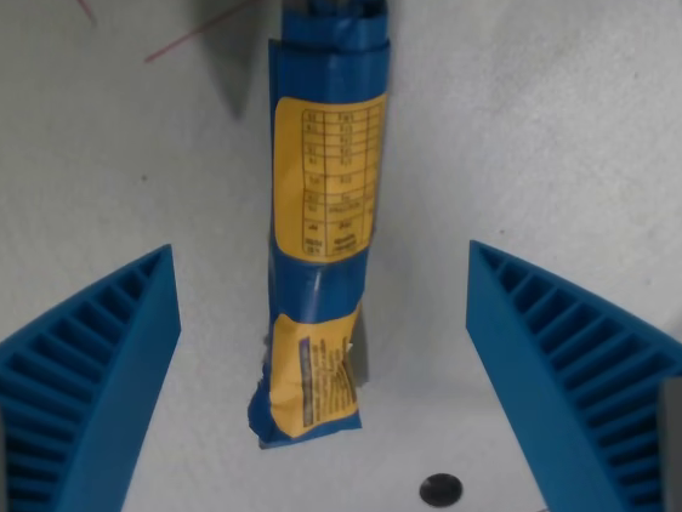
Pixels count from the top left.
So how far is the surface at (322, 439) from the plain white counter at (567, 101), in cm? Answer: 15.9cm
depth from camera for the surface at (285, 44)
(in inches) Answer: 7.9in
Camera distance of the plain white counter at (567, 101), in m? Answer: 0.240m
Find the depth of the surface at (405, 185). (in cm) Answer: 25.0cm
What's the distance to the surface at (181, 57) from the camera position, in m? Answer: 0.227m
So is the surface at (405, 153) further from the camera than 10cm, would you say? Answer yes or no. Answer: yes
